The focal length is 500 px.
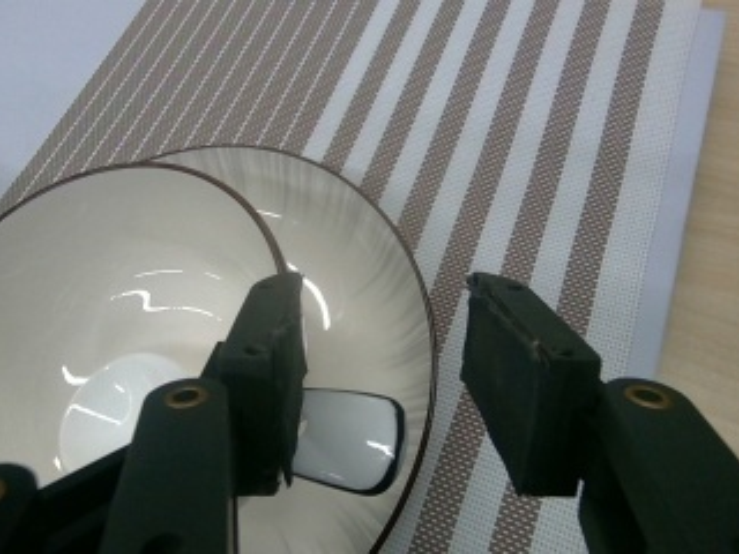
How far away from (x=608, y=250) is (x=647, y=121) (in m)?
0.065

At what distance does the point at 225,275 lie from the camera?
0.175 m

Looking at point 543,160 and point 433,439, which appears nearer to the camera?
point 433,439

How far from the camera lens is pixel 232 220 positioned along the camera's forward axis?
147mm

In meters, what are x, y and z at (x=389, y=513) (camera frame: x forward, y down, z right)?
(0.138, 0.065, 0.005)

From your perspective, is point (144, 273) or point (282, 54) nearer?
point (144, 273)

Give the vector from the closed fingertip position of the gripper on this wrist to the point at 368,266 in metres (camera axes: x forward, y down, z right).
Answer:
(0.073, -0.010, -0.003)

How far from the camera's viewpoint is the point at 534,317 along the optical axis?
0.084 meters

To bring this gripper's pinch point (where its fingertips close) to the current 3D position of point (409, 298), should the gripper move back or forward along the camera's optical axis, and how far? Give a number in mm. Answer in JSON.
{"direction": "forward", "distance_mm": 55}

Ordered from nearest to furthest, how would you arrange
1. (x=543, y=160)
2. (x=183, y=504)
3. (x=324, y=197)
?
(x=183, y=504) → (x=324, y=197) → (x=543, y=160)

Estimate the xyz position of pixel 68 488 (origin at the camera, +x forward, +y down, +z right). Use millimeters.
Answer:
(59, 26, -37)

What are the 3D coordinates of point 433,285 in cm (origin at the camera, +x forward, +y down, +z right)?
(19.9, 0.3, 2.4)

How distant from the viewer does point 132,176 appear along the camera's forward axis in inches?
5.90

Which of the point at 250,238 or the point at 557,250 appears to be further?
the point at 557,250

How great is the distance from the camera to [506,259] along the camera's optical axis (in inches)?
7.84

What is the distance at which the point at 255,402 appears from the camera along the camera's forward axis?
0.072 metres

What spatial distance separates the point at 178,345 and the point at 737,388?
0.662 ft

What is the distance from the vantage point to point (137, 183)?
0.496 ft

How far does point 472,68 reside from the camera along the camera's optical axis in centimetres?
24.3

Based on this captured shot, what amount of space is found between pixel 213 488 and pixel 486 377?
55 millimetres

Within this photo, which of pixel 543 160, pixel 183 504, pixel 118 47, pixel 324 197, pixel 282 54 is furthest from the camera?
pixel 118 47

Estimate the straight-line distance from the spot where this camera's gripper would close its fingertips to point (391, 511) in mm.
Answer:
63

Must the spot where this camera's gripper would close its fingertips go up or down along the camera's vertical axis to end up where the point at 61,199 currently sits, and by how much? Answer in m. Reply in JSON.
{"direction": "up", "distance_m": 0.031}

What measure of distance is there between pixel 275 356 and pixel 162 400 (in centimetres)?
1.7

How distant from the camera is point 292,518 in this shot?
0.530 feet

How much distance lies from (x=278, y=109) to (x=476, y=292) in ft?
0.619

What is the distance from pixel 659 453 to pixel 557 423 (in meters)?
0.016
